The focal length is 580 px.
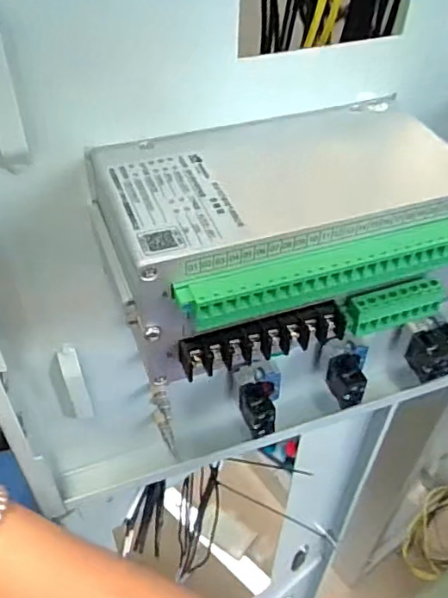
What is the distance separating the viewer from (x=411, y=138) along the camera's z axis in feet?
0.851

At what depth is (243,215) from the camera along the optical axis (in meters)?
0.212

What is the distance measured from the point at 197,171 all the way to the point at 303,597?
177.5 cm

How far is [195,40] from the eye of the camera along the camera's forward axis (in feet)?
0.752

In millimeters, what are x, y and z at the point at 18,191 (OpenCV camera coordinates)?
(-86, -45, 242)

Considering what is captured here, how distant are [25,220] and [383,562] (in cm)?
221.6

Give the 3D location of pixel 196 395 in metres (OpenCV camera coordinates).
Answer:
(-0.019, 0.066, 0.393)

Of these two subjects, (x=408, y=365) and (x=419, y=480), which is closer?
(x=408, y=365)

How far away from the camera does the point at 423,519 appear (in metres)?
2.065

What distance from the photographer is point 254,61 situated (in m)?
0.241

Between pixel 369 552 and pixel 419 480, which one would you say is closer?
pixel 369 552

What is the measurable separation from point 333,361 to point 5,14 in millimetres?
276

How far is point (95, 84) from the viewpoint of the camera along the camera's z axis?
229mm

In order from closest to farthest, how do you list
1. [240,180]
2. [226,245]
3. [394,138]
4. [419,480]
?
[226,245]
[240,180]
[394,138]
[419,480]

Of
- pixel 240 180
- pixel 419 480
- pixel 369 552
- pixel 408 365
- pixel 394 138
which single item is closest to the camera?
pixel 240 180

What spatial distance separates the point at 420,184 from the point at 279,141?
6.3 centimetres

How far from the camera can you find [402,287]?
24.8 cm

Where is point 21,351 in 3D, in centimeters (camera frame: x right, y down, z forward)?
(-10.8, 2.8, 30.6)

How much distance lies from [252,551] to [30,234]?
2063 mm

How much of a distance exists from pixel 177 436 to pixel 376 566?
6.604ft

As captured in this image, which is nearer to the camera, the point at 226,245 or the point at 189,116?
the point at 226,245

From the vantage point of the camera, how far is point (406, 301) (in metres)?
0.242

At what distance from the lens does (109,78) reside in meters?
0.230
